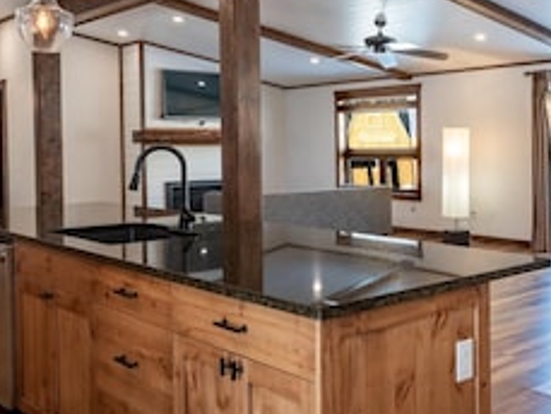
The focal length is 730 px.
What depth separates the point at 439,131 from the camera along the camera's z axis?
384 inches

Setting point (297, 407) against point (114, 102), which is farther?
point (114, 102)

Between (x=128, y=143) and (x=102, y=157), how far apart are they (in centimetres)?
41

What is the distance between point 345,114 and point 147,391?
353 inches

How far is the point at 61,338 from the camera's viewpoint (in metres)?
3.11

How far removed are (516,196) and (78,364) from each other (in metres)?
6.94

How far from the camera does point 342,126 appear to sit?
11189 millimetres

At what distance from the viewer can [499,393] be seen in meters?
3.61

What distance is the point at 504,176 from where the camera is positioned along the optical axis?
891 cm

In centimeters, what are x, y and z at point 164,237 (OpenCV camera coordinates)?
(-46, 12, 341)

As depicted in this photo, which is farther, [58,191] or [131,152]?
[131,152]

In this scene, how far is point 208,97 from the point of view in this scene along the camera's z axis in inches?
446

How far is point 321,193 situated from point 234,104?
2728mm

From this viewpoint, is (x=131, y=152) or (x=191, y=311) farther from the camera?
(x=131, y=152)

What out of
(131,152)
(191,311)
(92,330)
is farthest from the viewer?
(131,152)

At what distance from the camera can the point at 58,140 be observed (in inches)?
290

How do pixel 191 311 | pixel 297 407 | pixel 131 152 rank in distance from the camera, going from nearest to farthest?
pixel 297 407, pixel 191 311, pixel 131 152

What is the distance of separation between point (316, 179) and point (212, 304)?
9.70 metres

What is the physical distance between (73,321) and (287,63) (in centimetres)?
803

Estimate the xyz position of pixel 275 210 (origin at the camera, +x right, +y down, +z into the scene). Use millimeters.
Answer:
(46, 22, 7313)

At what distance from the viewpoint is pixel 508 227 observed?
8.92m

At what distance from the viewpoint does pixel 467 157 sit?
8838mm

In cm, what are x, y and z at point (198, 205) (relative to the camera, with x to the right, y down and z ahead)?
(-98, -4, 1038)
